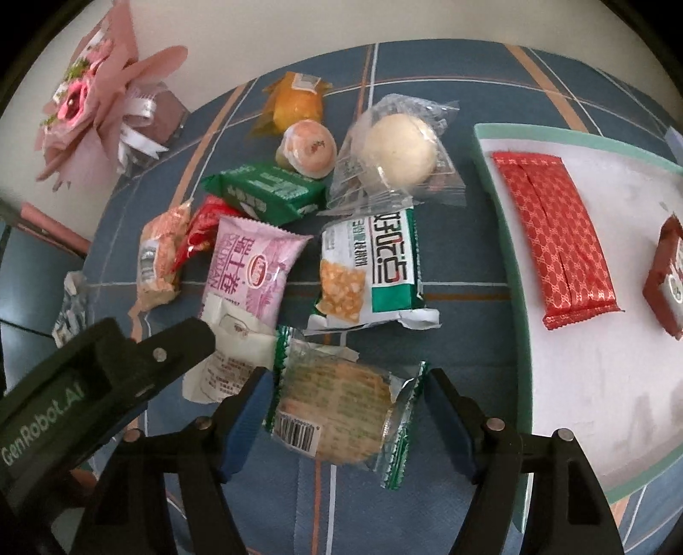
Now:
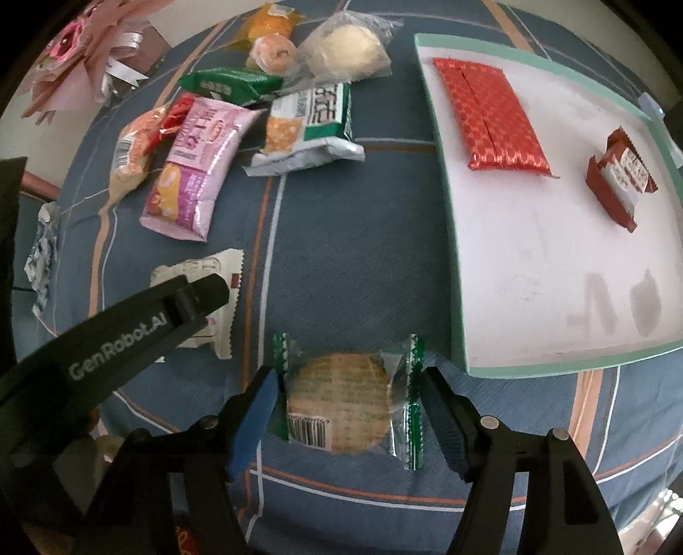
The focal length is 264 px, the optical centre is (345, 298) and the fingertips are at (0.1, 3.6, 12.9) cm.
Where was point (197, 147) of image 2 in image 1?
[238, 291]
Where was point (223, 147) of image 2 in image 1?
[271, 292]
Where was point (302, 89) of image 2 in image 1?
[356, 216]
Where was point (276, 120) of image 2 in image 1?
[331, 266]
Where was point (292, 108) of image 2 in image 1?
[348, 249]
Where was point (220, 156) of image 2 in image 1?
[268, 304]
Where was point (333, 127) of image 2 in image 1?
[407, 291]
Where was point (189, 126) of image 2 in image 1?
[222, 261]
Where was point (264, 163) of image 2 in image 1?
[324, 329]
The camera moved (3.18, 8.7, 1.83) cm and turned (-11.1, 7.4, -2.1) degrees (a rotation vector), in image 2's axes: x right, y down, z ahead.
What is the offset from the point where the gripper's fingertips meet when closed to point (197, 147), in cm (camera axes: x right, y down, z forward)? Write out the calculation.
Same point in image 1: (238, 291)
Lens distortion: too large to triangulate
Estimated depth ≈ 14.5 cm
Right of the camera ≈ -10.7 cm
Down from the camera ≈ -10.9 cm
Offset = (right, down, depth) - fingertips = (-10.7, -10.9, 14.5) - (0.1, 3.6, 12.9) = (-10.8, -14.5, 1.6) cm
Would the fingertips close on that exact spot? no
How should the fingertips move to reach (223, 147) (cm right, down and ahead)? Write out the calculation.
Same point in image 1: (271, 292)
Lens distortion: too large to triangulate
Estimated depth ≈ 14.6 cm
Right of the camera ≈ -8.4 cm
Down from the camera ≈ -10.4 cm
Offset = (right, down, depth) - fingertips = (-8.4, -10.4, 14.6) - (0.1, 3.6, 12.9) = (-8.5, -14.0, 1.7) cm
Would the fingertips close on that exact spot? no
